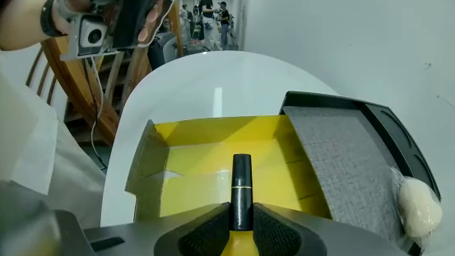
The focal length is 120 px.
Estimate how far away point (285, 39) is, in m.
0.65
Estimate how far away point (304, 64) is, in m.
0.53
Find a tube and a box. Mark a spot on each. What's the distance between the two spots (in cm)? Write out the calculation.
Tube: pixel (240, 182), depth ≈ 12.3 cm
Box: pixel (186, 151), depth ≈ 15.4 cm
Offset in the image plane ≈ 7.8 cm
Depth offset = 15.4 - 12.3 = 3.1 cm
Straight-line distance = √(offset in the image plane² + depth offset²) = √(7.8² + 3.1²) = 8.4 cm
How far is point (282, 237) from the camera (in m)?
0.07
